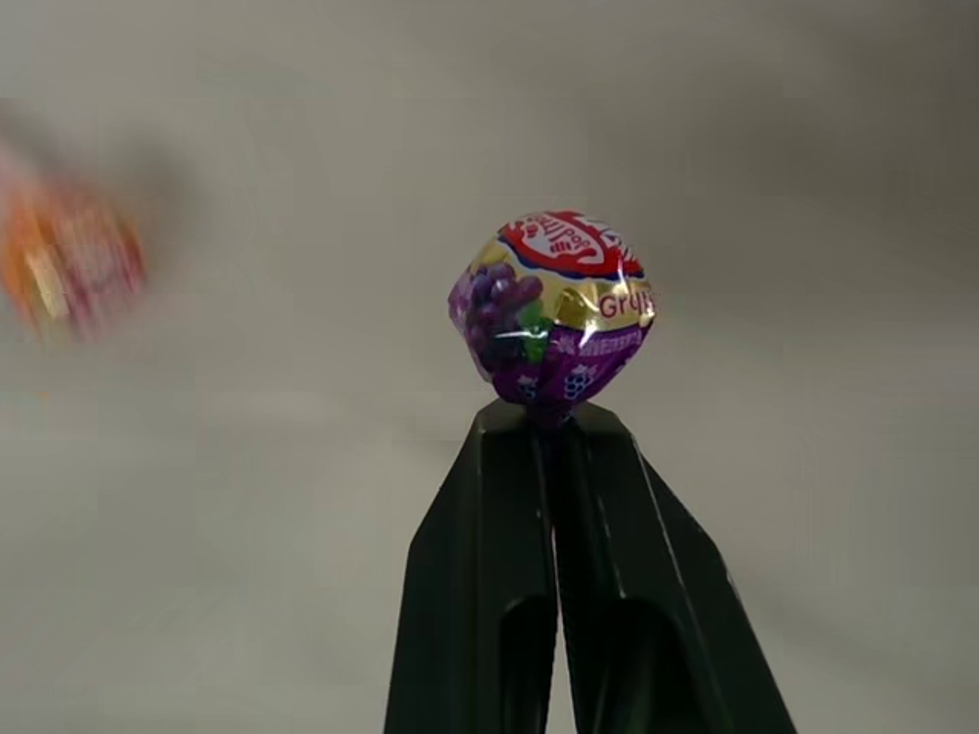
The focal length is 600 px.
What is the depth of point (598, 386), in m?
0.079
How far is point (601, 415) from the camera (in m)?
0.083
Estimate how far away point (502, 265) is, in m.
0.079
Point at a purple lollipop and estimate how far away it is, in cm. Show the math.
Location: (551, 306)
Endpoints: (483, 377), (620, 239)
Size in pixels = sqrt((620 - 483)^2 + (377 - 239)^2) = 194 px
True size: about 2.6 cm
Distance = focal length * true size / size in pixels = 600 * 2.6 / 194 = 8.0 cm
